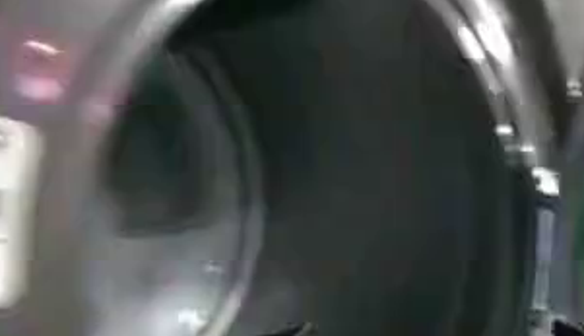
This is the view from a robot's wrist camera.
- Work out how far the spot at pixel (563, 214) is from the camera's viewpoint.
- 61 cm
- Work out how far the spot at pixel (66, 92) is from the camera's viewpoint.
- 34 cm
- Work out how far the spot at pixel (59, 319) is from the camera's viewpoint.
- 34 cm
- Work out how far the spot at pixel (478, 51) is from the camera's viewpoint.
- 57 cm
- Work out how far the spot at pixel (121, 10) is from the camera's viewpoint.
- 35 cm
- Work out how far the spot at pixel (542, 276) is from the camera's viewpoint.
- 62 cm
